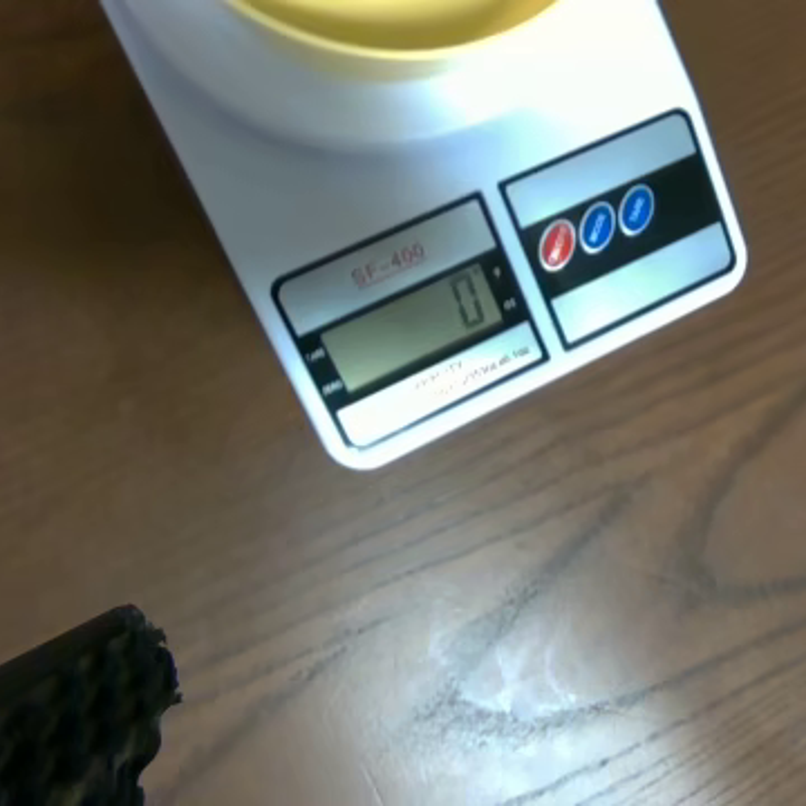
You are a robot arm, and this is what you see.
Q: would the display at <448, 312> be more than 2 inches across
A: No.
Q: What's the end-to-end length of the display at <448, 312>? No need to be exact.
A: Approximately 2 inches.
